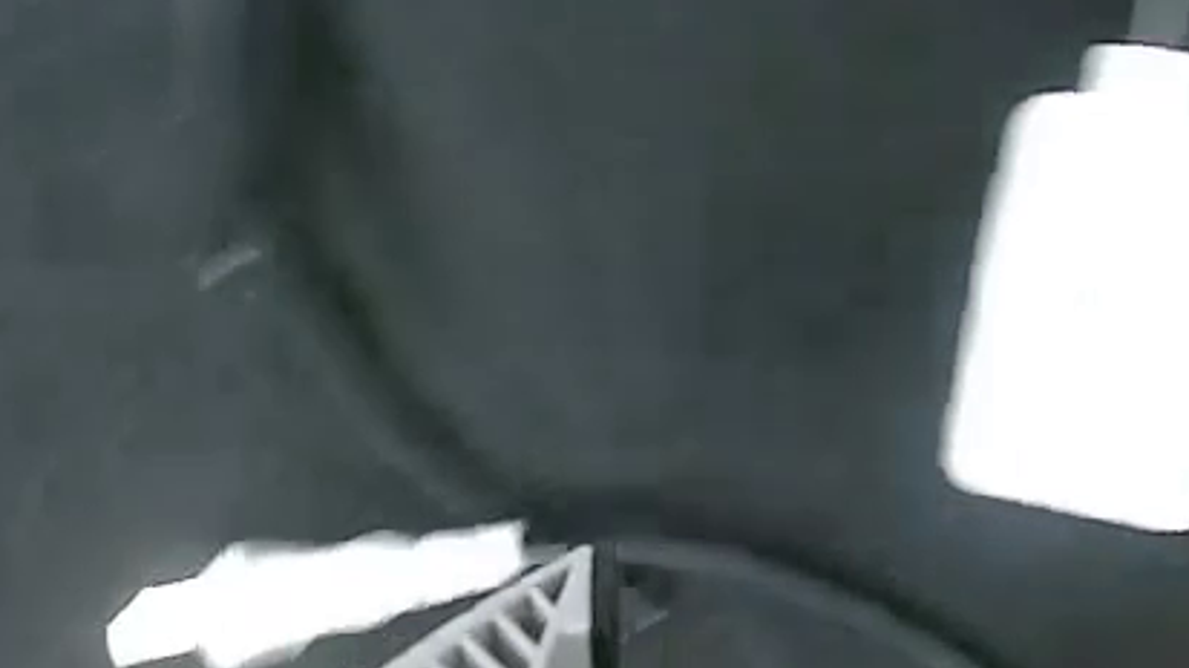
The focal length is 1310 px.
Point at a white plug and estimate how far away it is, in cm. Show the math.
Location: (1138, 202)
Endpoints: (1073, 511), (1173, 49)
Span in pixels = sqrt((1173 - 1073)^2 + (511 - 49)^2) = 473 px
Actual span: about 5.6 cm
Distance from the camera = focal length * actual span / span in pixels = 1310 * 5.6 / 473 = 15.5 cm
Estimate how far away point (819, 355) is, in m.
0.177
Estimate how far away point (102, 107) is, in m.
0.188
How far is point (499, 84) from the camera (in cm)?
18.1
